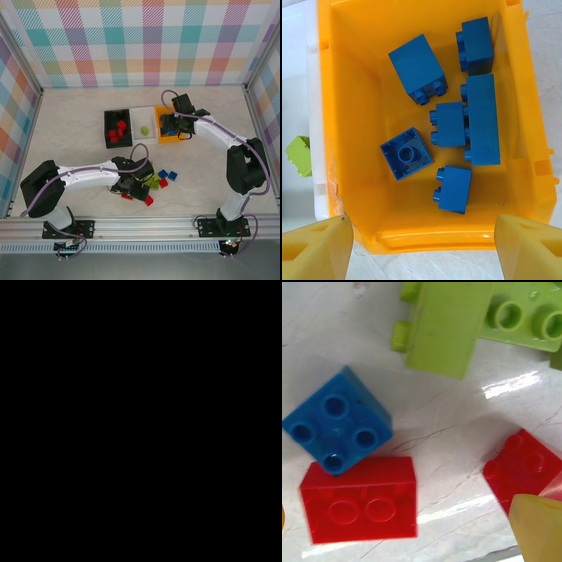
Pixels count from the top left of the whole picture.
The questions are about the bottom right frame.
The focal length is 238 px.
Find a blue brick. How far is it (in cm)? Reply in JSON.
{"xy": [337, 420], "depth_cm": 8.7}
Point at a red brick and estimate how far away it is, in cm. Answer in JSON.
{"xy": [360, 498], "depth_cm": 9.8}
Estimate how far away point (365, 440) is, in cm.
8.9
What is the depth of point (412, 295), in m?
0.075
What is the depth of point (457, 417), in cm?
11.1
